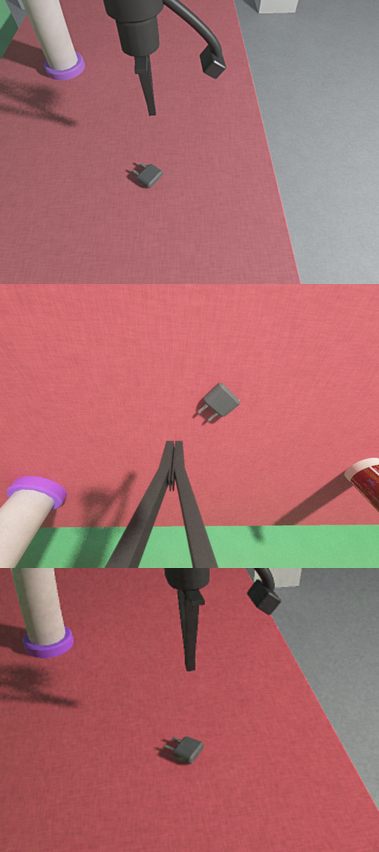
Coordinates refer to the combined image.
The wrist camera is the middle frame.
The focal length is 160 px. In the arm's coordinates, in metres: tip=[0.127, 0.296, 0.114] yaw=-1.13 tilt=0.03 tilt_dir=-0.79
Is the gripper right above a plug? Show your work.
Plug: pixel (220, 401)
Spot straight below the gripper: (177, 386)
Error right in the picture ≈ 0.051 m
Error up in the picture ≈ -0.013 m
Picture right, in the arm's axes = (cos(yaw), sin(yaw)) = (cos(-1.13), sin(-1.13)) = (0.427, -0.904)
Picture up, in the arm's axes = (-sin(yaw), cos(yaw)) = (0.904, 0.427)
Move = error right * picture right + error up * picture up = 0.051 * (0.427, -0.904) + (-0.013) * (0.904, 0.427) = (0.010, -0.052) m
Target = tip + move = (0.127, 0.296) + (0.010, -0.052) = (0.137, 0.244) m
Length of the move = sqrt(0.010^2 + (-0.052)^2) = 0.053 m
Lined up (within 0.02 m)? 0.053 >= 0.02, so no
